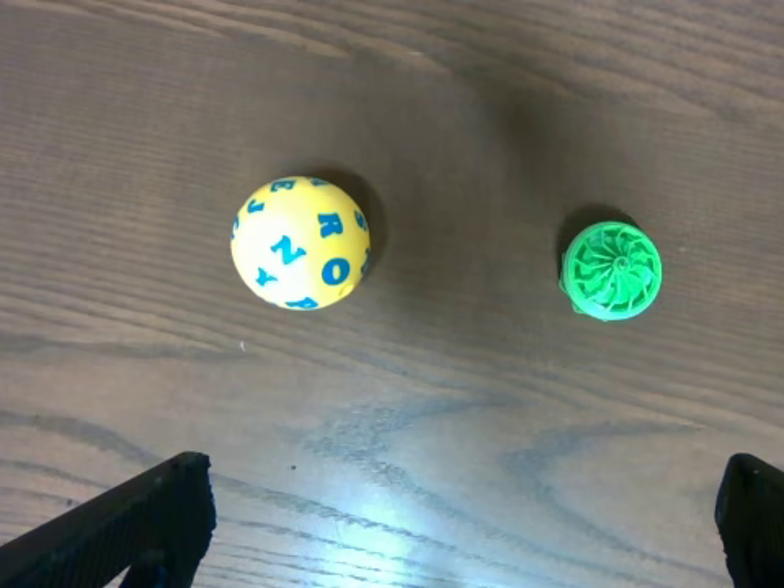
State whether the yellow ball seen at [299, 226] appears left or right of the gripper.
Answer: For the yellow ball seen at [299, 226], it's left.
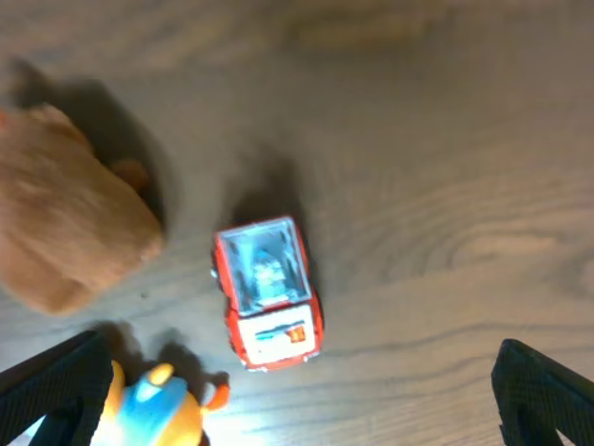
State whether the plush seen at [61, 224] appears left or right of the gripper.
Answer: For the plush seen at [61, 224], it's left.
